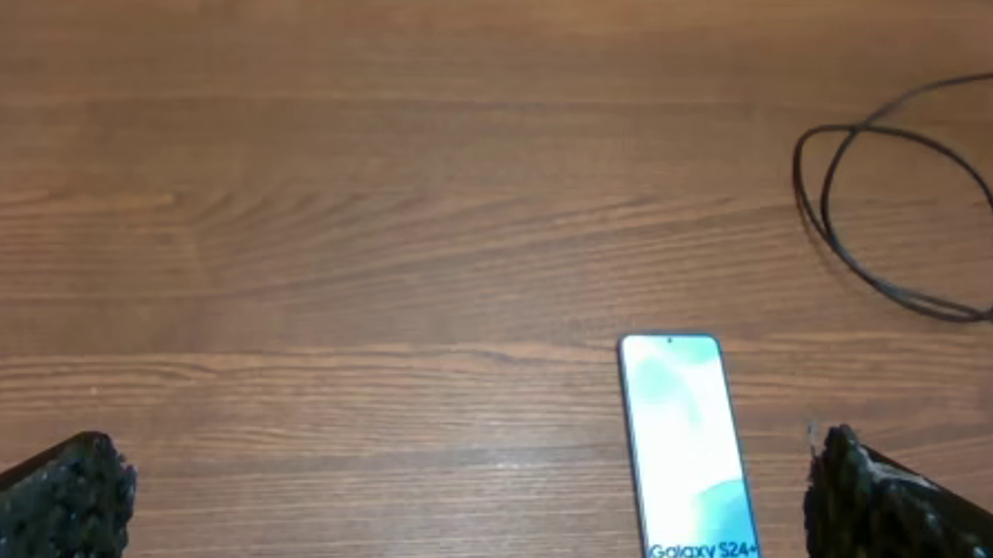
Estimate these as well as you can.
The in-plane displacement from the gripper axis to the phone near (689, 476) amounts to 5.6 inches to the right and 11.6 inches down.
